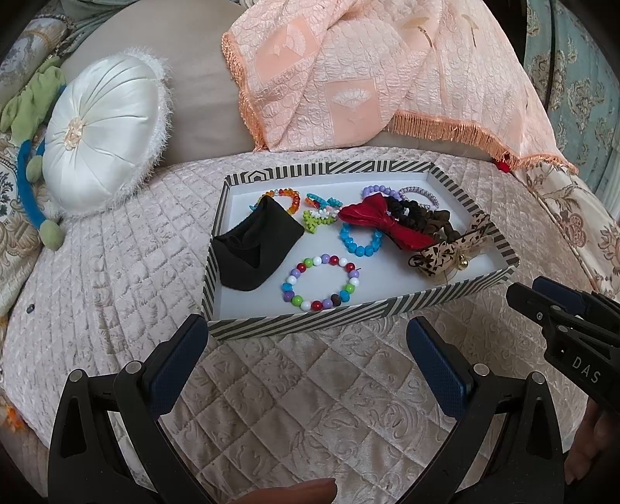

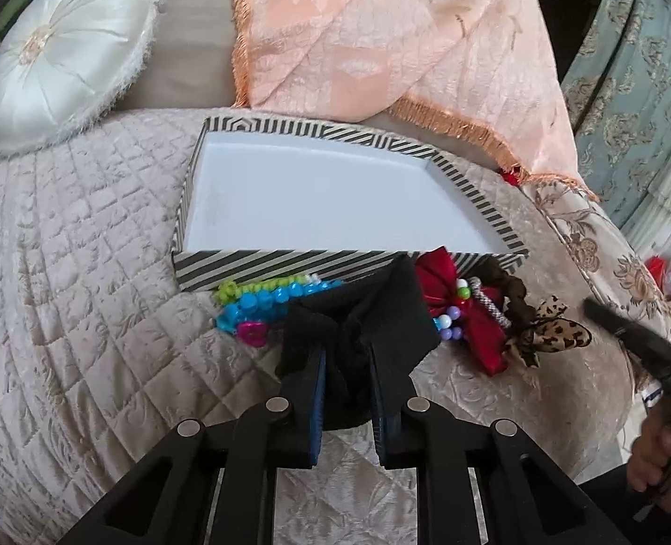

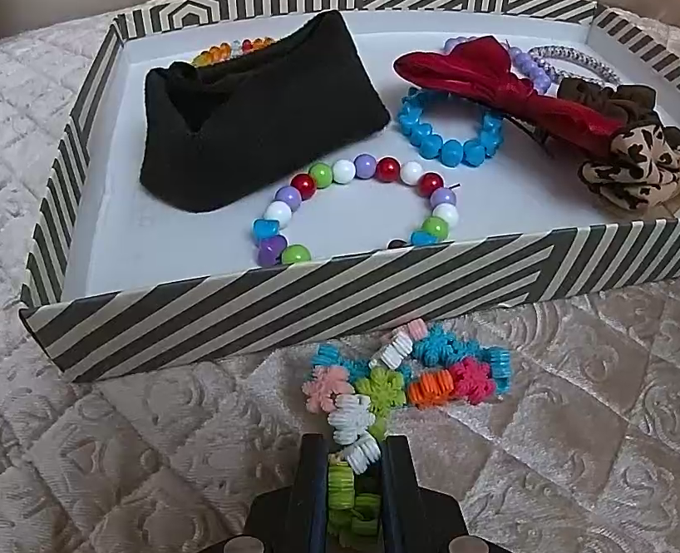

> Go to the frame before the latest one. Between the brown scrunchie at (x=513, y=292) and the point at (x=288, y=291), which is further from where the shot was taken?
The brown scrunchie at (x=513, y=292)
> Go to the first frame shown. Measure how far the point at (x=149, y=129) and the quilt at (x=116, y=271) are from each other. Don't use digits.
Two hundred sixty-five millimetres
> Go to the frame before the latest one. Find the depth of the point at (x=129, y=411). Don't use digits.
One hundred eight millimetres
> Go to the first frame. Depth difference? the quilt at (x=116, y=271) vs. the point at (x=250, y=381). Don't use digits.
Eighty-two millimetres
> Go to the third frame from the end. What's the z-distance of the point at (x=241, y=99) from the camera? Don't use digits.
Three hundred sixty-four millimetres
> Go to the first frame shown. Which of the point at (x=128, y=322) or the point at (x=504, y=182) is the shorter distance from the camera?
The point at (x=128, y=322)
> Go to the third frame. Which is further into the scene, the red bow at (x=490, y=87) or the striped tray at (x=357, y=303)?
The red bow
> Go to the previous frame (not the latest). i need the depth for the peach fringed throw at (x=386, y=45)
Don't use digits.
Three hundred eighty-three millimetres
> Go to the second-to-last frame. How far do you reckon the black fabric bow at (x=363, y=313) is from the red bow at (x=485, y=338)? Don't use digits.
One hundred four millimetres
